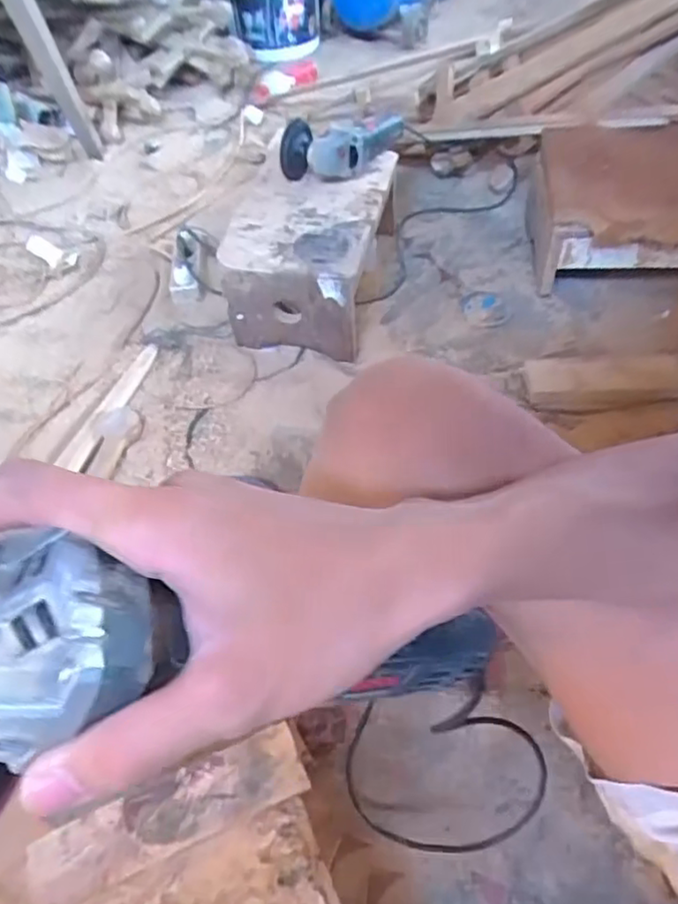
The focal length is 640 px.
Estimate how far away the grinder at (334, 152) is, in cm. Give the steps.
Endpoints: (280, 139), (401, 135)
True size ~ 21.6 cm
Size in pixels = sqrt((401 - 280)**2 + (139 - 135)**2) = 121 px
Depth = focal length * true size / size in pixels = 640 * 21.6 / 121 = 114.2 cm
